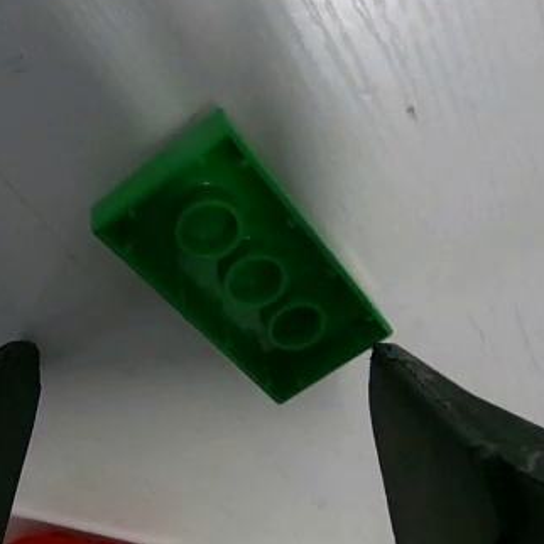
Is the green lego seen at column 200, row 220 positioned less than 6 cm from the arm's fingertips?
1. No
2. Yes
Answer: 2
